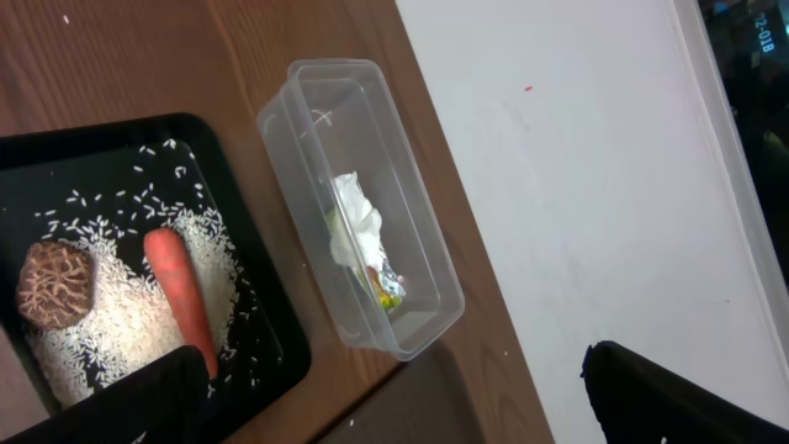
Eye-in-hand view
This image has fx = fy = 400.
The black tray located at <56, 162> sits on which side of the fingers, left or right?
Looks like left.
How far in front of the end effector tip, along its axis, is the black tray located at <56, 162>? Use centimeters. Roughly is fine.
Approx. 23 centimeters.
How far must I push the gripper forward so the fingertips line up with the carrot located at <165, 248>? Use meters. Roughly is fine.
0.22 meters in the pointing direction.
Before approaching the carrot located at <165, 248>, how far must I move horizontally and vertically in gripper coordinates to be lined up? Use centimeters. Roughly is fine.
Shift 20 centimeters to the left and 10 centimeters down.
